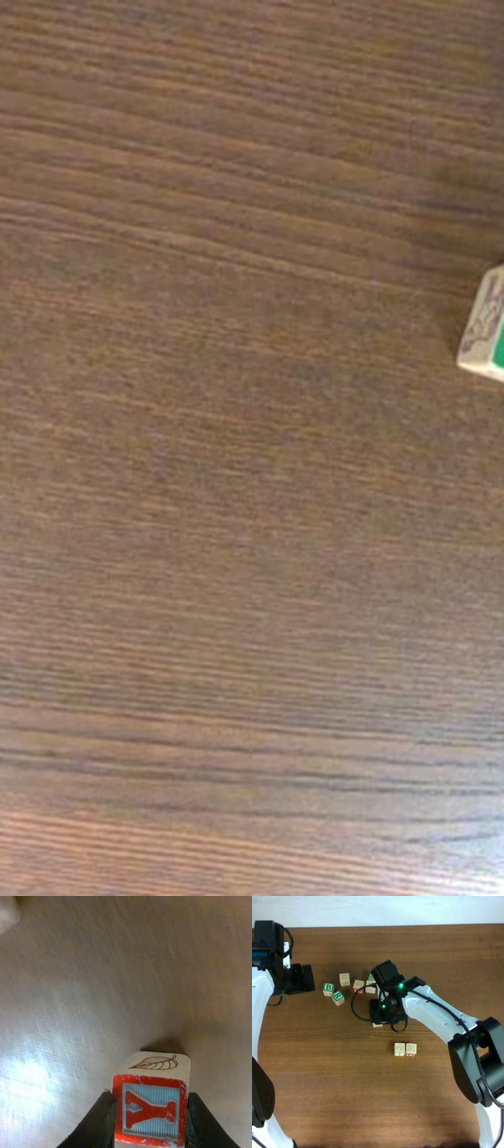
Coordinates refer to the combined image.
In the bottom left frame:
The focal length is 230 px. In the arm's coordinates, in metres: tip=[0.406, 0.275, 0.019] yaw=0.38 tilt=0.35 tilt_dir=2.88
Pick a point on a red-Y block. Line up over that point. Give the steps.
Red-Y block: pixel (152, 1095)
Going straight down, the gripper lands at: (148, 1104)
Error right in the image ~ 0.004 m
Error up in the image ~ 0.011 m
Image right, in the arm's axes = (cos(yaw), sin(yaw)) = (cos(0.38), sin(0.38)) = (0.929, 0.371)
Image up, in the arm's axes = (-sin(yaw), cos(yaw)) = (-0.371, 0.929)
Move = error right * image right + error up * image up = 0.004 * (0.929, 0.371) + 0.011 * (-0.371, 0.929) = (0.000, 0.012) m
Target = tip + move = (0.406, 0.275) + (0.000, 0.012) = (0.406, 0.287) m
Distance to move = sqrt(0.000**2 + 0.012**2) = 0.012 m
Lined up to begin with (within 0.02 m)? 0.012 < 0.02, so yes
